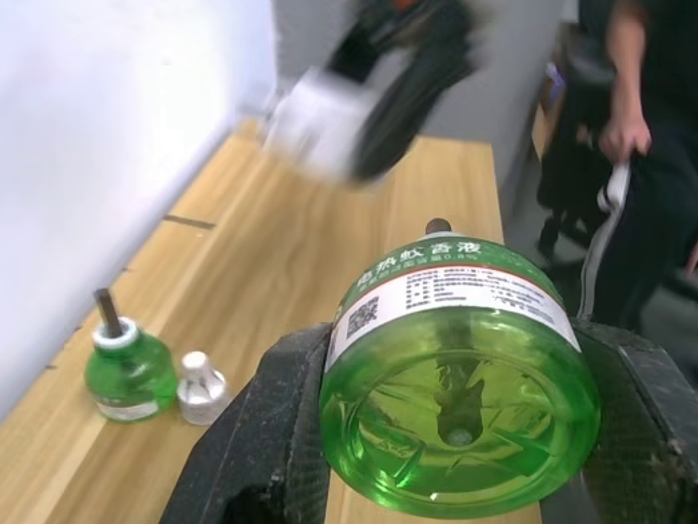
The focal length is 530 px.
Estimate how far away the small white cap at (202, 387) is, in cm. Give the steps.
Physical size ≈ 2.7 cm
Edge pixels: (176, 395), (226, 381)
Apparent size = sqrt((226 - 176)^2 + (395 - 381)^2) = 52 px
Distance = focal length * physical size / apparent size = 530 * 2.7 / 52 = 27.5 cm
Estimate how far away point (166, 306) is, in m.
0.363
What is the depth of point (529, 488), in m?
0.086
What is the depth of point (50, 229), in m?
0.320
